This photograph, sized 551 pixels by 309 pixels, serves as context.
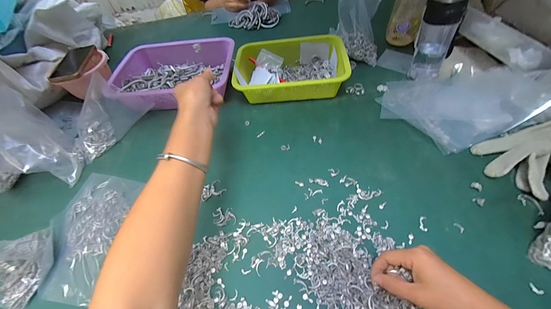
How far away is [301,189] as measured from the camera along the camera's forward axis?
0.450m

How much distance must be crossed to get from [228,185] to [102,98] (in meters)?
0.371

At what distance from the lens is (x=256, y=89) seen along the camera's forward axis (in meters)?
0.563

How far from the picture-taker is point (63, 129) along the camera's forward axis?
2.009 feet

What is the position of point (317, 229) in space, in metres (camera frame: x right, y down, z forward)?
(0.068, 0.123, 0.398)

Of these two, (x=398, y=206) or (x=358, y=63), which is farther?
(x=358, y=63)

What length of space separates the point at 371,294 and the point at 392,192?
17.4 cm

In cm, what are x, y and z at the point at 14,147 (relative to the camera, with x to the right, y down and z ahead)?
(-49.5, -1.3, 46.3)

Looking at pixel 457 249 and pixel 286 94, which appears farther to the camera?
pixel 286 94

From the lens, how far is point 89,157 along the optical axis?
1.808ft

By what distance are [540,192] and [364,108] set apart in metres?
0.321

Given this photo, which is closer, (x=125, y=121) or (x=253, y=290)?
(x=253, y=290)

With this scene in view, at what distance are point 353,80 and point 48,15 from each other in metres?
0.847

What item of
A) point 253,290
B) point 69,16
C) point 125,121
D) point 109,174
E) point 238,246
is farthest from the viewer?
point 69,16

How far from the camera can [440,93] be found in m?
0.539

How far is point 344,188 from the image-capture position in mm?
440

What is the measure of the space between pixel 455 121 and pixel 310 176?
30.8 cm

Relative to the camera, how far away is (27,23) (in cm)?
63.0

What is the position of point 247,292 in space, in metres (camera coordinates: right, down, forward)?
(-0.041, 0.201, 0.353)

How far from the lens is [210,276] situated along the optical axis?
1.220ft

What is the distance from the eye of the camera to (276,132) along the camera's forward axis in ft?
1.784

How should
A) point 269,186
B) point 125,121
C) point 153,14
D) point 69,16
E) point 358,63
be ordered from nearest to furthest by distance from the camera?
point 269,186, point 125,121, point 358,63, point 69,16, point 153,14

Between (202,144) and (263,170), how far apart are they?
20.8 centimetres
